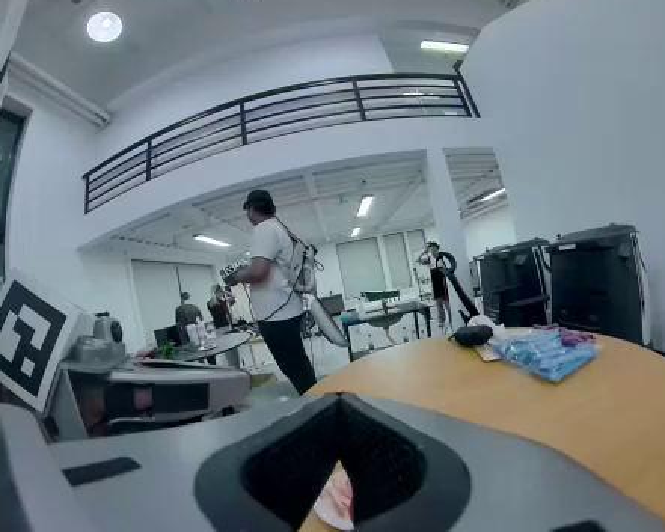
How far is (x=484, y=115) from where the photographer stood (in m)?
2.331

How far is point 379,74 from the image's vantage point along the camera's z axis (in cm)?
261.2

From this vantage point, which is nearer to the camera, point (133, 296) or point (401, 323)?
point (401, 323)

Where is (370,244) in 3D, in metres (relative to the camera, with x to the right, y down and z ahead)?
(0.908, -0.516, 5.452)

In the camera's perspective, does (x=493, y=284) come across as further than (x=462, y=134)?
No

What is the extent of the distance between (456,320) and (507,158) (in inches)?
80.22

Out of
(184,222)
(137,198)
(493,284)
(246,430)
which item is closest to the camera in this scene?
(246,430)

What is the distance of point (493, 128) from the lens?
224.6 cm

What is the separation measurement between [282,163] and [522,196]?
268.1cm

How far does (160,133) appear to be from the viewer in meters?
2.377

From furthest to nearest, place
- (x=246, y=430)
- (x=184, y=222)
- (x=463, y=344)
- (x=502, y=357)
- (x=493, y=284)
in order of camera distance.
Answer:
(x=184, y=222) > (x=493, y=284) > (x=463, y=344) > (x=502, y=357) > (x=246, y=430)

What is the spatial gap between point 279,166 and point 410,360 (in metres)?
2.318

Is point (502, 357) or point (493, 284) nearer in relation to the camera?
point (502, 357)

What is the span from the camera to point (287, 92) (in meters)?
2.588

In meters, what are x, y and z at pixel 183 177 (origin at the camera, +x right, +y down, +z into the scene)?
(-1.738, -1.053, 2.338)

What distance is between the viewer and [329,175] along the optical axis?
3.106 m

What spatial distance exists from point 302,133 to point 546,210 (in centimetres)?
269.5

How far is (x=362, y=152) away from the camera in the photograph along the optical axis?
236.1 centimetres

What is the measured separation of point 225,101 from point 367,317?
3.300 meters

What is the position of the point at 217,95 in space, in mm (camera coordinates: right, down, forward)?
(-1557, -2315, 2545)

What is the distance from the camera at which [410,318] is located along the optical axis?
2766mm

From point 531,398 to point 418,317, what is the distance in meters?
2.567

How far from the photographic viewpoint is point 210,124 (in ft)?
8.051
